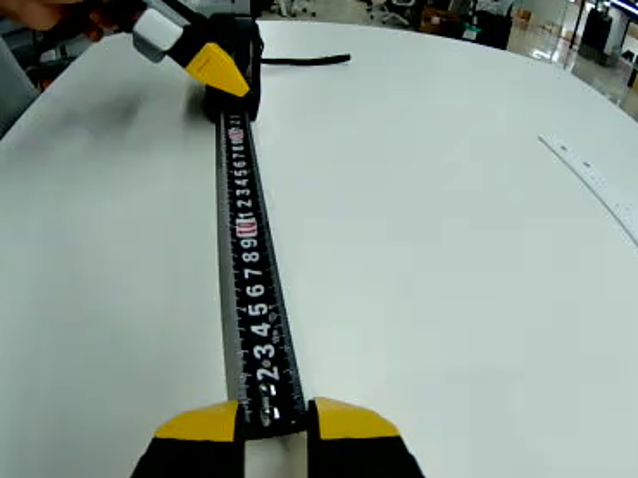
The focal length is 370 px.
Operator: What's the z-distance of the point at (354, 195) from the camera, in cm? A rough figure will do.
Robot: 23
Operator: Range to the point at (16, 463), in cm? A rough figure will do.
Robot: 9
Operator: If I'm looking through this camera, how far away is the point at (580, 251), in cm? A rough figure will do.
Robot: 23
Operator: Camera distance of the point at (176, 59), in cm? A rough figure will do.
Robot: 22
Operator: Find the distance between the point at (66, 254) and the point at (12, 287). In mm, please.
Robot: 38
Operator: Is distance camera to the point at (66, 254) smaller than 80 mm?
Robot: no
